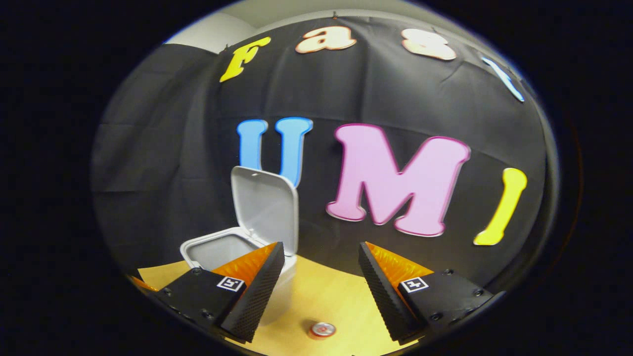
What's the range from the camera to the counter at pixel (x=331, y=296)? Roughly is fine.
421 millimetres
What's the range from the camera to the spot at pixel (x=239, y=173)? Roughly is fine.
289 millimetres
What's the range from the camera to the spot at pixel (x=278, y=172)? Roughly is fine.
514 millimetres
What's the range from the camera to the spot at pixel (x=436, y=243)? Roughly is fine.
353 millimetres
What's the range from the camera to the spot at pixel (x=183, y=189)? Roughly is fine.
591 millimetres
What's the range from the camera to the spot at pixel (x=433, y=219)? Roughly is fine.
345 millimetres
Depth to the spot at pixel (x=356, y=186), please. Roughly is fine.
422 millimetres
